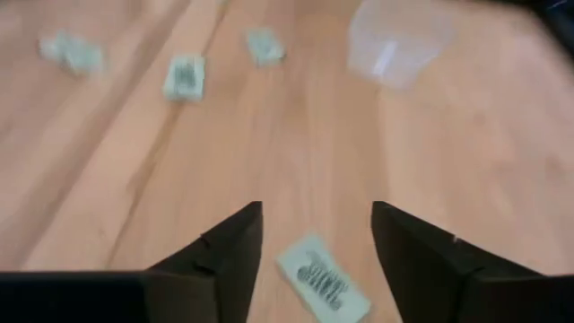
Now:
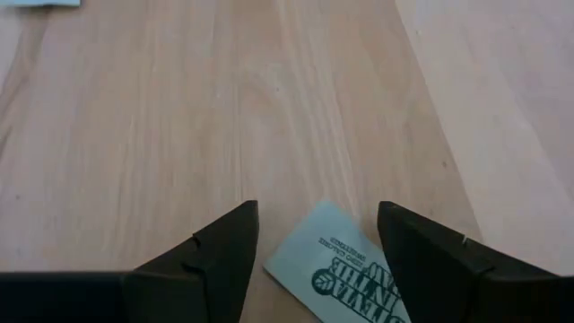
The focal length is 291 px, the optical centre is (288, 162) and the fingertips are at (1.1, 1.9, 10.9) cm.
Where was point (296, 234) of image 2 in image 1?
[293, 247]
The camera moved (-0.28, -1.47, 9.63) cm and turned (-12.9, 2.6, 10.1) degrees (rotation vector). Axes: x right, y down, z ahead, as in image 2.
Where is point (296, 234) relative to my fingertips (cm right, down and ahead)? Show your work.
Match in image 1: (293, 247)
Lens distortion: small
Without the rotation = (293, 247) rotated by (12.9, -2.6, -10.1) degrees = (288, 179)
Parallax in y = 179 - 234 = -55 px
Pixels from centre = 179 - 162 = 17 px
Depth = (focal length × move down - pixels from centre × move ahead) / parallax = (291 × (-1.47) - 17 × 9.63) / (-55) = (-427.77 - 163.71) / (-55) = -591.48 / (-55) = 10.8 cm
Right of the camera = (x - centre x) × depth / focal length = (296 - 288) × 10.8 / 291 = 0.3 cm
Down from the camera = (y - centre y) × depth / focal length = (234 - 162) × 10.8 / 291 = 2.7 cm
Offset = (right, down, depth) - fingertips = (0.3, 2.7, 10.8) - (1.1, 1.9, 10.9) = (-0.8, 0.8, -0.1) cm
Between the fingers? yes
